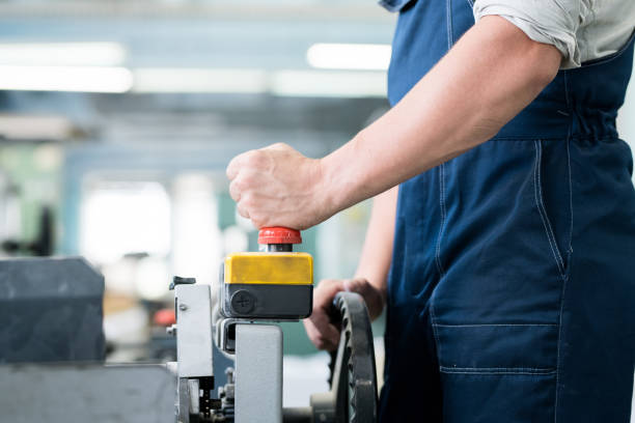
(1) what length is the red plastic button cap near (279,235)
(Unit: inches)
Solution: 1.4 inches
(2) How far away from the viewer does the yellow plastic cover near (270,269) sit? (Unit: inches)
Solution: 29.9 inches
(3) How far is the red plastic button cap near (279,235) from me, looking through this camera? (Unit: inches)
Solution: 31.2 inches
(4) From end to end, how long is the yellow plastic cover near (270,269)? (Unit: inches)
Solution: 2.8 inches
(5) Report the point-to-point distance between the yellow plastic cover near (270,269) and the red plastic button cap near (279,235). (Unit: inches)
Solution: 1.7 inches
